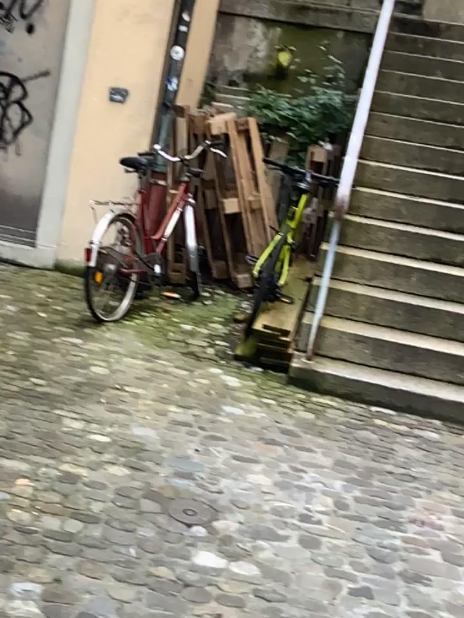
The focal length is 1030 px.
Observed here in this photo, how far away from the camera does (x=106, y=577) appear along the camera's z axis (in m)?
3.01

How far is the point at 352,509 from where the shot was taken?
12.6 ft

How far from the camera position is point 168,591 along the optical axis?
3004 mm

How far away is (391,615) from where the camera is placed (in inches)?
123

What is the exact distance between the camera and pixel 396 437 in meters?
4.75

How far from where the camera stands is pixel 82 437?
4.01 meters
